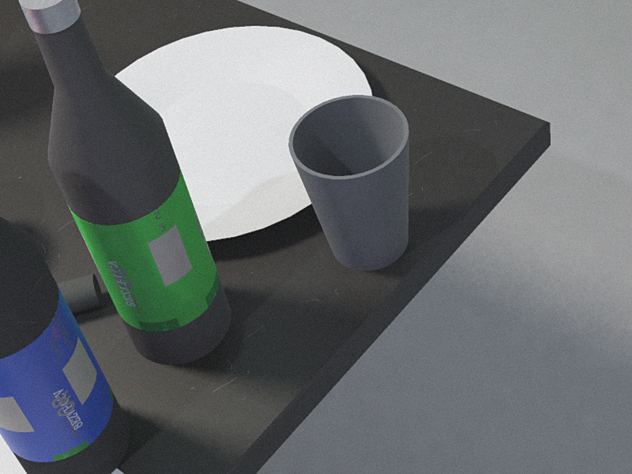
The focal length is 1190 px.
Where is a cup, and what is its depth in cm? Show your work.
Location: (362, 200)
Endpoints: (348, 95), (348, 267)
Size in the image = 267 − 95 = 172 px
True size ≈ 12.8 cm
Depth = focal length × true size / size in the image = 1190 × 12.8 / 172 = 88.6 cm
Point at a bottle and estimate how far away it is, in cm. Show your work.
Location: (128, 196)
Endpoints: (64, 195), (175, 155)
Size in the image = √((175 − 64)² + (195 − 155)²) = 118 px
True size ≈ 7.3 cm
Depth = focal length × true size / size in the image = 1190 × 7.3 / 118 = 73.6 cm
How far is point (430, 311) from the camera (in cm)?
194.5
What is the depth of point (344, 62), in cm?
101.7
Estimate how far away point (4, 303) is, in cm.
66.4
